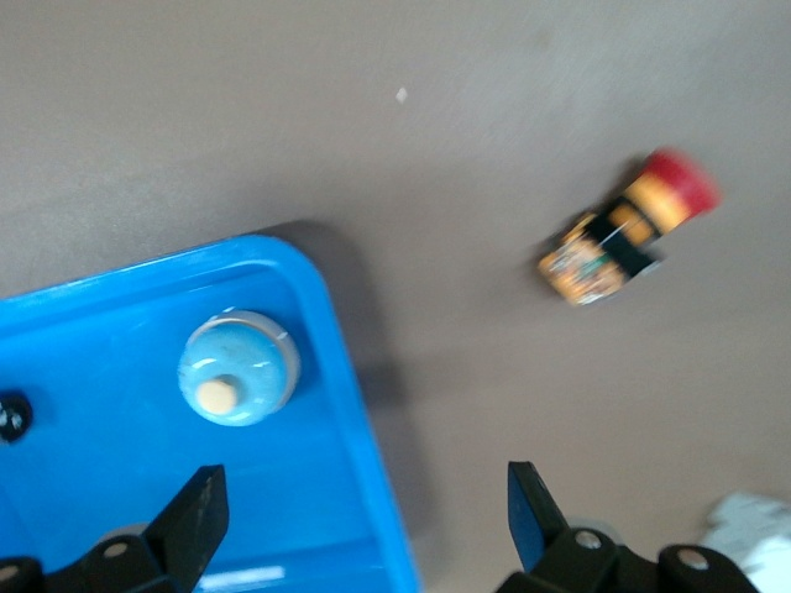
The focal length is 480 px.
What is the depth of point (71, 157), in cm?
25.9
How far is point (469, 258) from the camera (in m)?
0.26
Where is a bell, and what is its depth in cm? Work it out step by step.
Pixel: (237, 367)
Edges: (187, 399), (290, 336)
Apparent size = √((290 − 187)² + (399 − 336)²) = 121 px
True size ≈ 6.3 cm
Depth = focal length × true size ÷ apparent size = 480 × 6.3 ÷ 121 = 25.0 cm
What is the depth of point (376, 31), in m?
0.23
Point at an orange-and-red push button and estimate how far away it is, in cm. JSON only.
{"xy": [624, 235], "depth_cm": 22.2}
